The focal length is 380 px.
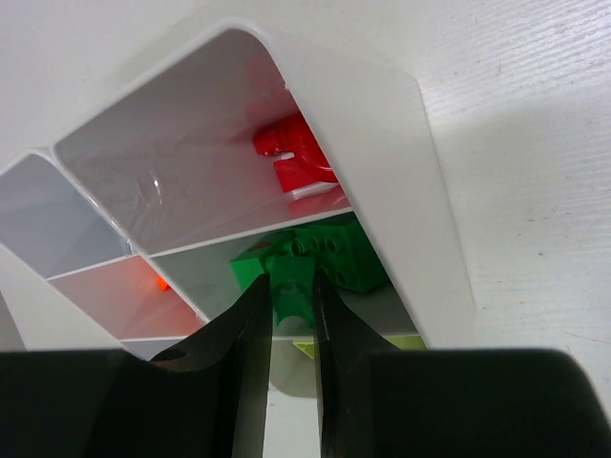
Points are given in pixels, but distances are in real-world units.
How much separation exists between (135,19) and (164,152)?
165 mm

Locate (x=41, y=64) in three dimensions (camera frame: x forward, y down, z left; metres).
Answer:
(0.331, -0.149, 0.236)

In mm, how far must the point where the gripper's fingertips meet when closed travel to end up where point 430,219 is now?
60

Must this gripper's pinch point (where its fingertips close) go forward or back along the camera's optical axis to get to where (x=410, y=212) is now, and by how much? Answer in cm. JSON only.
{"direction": "back", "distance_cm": 1.8}

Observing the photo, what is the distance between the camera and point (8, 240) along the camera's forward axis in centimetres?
19.2

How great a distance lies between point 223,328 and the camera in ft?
0.296

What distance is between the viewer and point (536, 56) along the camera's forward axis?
16.0 cm

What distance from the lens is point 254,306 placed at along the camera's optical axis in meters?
0.105

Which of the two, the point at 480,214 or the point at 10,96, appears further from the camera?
the point at 10,96

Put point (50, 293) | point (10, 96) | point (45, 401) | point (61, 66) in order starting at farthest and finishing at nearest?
point (50, 293)
point (10, 96)
point (61, 66)
point (45, 401)

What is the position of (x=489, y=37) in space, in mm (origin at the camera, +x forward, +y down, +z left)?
(166, -86, -81)

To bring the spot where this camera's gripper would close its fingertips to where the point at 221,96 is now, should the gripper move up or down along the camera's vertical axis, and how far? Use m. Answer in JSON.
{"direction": "up", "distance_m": 0.063}

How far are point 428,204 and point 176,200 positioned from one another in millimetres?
107

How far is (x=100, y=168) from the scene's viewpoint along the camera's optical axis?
138 millimetres

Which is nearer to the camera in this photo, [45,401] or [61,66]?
[45,401]

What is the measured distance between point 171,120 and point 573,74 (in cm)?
16.3

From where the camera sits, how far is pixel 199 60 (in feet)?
0.291

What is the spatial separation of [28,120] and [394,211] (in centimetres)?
40.8

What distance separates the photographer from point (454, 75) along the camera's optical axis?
17.7 cm

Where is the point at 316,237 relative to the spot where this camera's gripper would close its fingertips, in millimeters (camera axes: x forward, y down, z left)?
(25, -17, -9)

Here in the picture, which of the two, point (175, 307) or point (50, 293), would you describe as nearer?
point (175, 307)

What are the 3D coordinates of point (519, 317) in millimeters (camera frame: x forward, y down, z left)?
(195, 45, -111)

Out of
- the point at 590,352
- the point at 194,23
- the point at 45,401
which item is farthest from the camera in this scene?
the point at 194,23

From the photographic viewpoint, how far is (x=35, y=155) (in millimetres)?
131

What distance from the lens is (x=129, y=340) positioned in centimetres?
22.1

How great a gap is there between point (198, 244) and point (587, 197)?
16.8cm

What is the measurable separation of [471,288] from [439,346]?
82 millimetres
